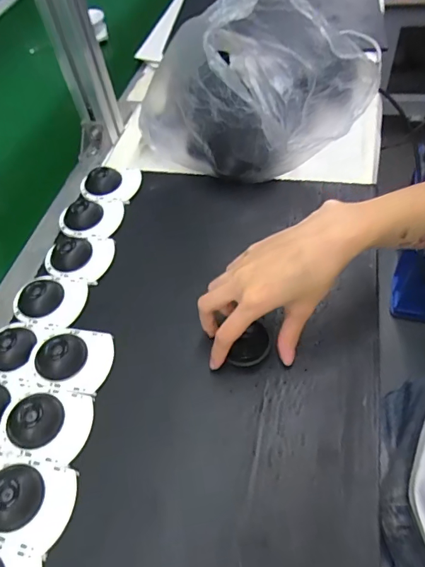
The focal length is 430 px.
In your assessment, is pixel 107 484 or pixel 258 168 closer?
pixel 107 484

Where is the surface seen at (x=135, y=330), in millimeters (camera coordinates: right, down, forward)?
(-76, 47, 430)

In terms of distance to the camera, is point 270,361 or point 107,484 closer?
point 107,484

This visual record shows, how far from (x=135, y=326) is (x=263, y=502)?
19.8 centimetres

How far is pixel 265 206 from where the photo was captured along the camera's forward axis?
50.8 centimetres

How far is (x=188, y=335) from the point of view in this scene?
0.426m

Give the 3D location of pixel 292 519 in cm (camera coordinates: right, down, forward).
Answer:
(6.2, 18.1, 33.3)

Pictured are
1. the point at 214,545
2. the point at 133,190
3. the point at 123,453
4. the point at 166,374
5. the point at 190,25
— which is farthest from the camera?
the point at 133,190

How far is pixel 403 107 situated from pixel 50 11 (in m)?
1.300

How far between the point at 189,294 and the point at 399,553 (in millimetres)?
341

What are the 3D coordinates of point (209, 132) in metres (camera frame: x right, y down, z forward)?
(-0.004, -0.165, 0.477)

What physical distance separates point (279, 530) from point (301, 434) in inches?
2.87

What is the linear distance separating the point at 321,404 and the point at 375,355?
0.073 metres

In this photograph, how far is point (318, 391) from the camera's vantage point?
1.234 feet

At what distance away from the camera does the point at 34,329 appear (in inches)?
17.13

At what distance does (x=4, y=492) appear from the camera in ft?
1.082

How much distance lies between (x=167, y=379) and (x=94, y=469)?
95mm

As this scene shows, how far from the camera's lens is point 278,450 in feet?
1.163

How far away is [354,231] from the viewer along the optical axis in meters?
0.327

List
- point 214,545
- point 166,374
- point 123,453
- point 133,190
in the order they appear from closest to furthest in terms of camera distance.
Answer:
1. point 214,545
2. point 123,453
3. point 166,374
4. point 133,190

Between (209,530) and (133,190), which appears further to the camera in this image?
(133,190)

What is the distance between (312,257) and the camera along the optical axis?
327 mm

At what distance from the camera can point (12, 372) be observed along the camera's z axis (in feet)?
1.339
